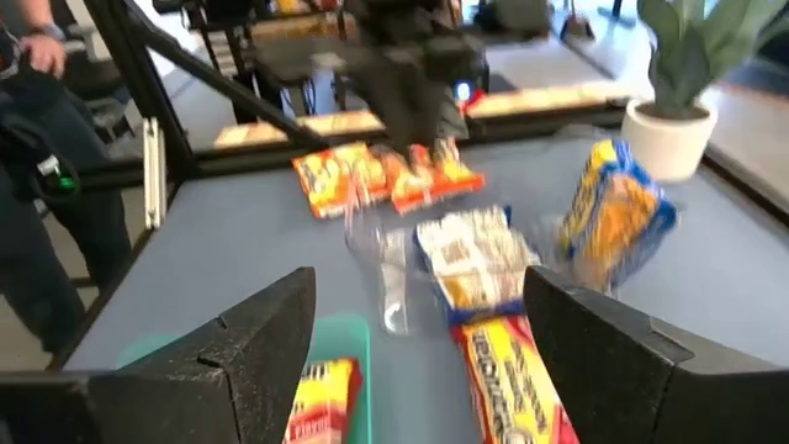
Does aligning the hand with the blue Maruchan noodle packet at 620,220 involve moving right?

yes

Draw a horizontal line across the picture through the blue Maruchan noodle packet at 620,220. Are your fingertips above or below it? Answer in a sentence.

In the picture, the fingertips are below the blue Maruchan noodle packet at 620,220.

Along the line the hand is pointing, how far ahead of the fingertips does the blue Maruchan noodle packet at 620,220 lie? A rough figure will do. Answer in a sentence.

The axial distance from the jaws to the blue Maruchan noodle packet at 620,220 is 8 in.

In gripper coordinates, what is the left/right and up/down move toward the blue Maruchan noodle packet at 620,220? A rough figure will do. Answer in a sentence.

In gripper coordinates, pointing the fingers straight at the blue Maruchan noodle packet at 620,220 calls for a shift of 7 in to the right and 2 in down.

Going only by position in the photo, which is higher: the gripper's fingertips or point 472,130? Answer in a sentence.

Point 472,130 is higher in the photo.

